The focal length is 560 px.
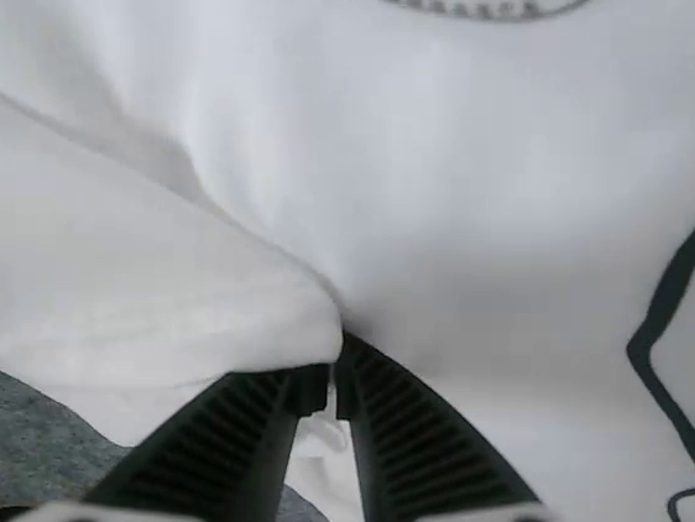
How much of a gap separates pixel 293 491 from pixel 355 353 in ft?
0.24

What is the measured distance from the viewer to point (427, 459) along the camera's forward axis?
92 mm

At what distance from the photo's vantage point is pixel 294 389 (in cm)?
11.5

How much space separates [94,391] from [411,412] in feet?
0.28

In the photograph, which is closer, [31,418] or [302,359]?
[302,359]

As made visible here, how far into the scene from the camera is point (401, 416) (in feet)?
0.33

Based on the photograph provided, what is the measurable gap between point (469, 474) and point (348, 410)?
3.0cm

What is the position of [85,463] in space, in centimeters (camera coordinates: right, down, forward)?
(-8.1, 6.3, 17.7)

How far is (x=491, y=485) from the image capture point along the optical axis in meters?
0.09

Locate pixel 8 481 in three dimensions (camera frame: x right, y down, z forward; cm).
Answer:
(-11.3, 7.4, 19.0)

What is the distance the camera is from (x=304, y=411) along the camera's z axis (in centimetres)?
12.1

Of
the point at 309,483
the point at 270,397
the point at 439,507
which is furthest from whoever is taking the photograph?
the point at 309,483

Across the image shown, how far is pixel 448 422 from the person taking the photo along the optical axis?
0.10m

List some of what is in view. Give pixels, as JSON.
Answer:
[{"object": "white shirt", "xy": [477, 179]}]

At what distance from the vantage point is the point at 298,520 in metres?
0.18

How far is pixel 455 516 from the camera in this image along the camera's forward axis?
3.07 inches

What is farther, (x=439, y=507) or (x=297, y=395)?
(x=297, y=395)
